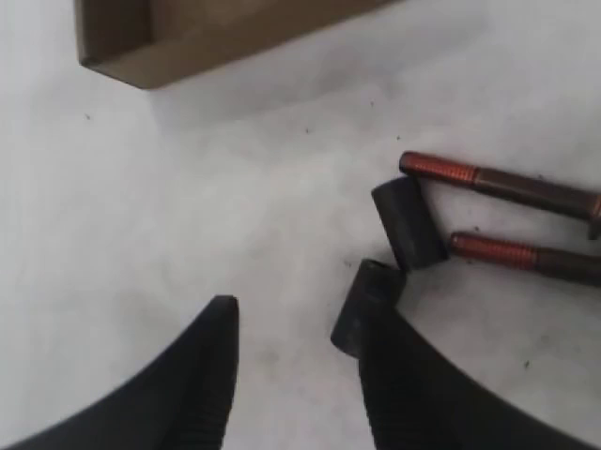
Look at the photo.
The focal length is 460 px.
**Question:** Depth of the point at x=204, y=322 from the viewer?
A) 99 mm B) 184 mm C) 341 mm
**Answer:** A

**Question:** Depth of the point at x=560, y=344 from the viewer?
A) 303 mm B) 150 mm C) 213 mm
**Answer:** B

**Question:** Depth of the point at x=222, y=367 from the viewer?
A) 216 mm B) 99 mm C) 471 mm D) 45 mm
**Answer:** B

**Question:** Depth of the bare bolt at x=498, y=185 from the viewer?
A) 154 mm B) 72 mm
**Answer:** A

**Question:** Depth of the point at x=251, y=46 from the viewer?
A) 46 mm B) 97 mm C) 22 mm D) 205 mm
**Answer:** D

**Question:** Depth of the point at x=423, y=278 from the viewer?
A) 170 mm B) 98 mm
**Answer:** A

